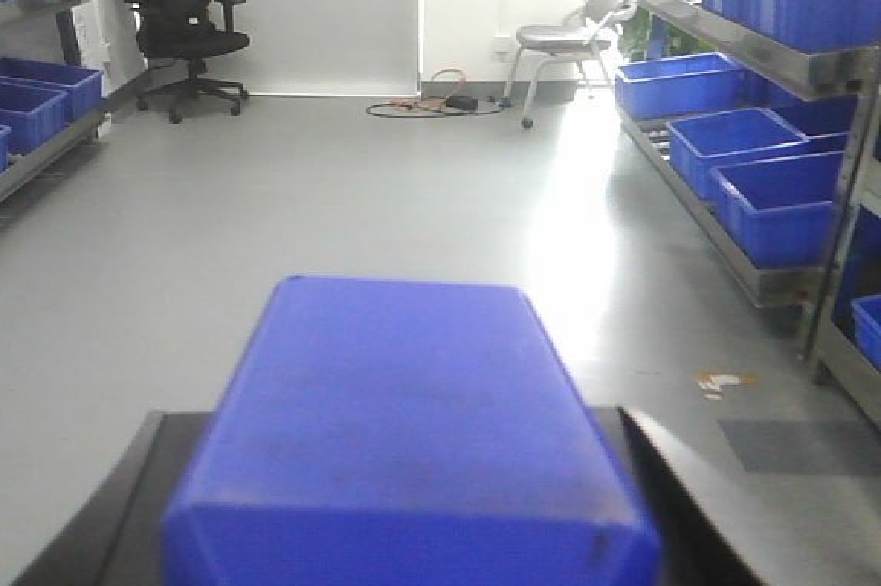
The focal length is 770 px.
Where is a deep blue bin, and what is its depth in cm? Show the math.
Pixel: (403, 476)
Edge pixels: (191, 461), (617, 461)
Apparent span = 617 − 191 = 426 px
True span ≈ 4.3 cm
Depth = focal length × true span / apparent span = 770 × 4.3 / 426 = 7.8 cm
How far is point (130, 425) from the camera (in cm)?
173.8
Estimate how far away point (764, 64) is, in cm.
191.3
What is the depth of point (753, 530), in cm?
8.1
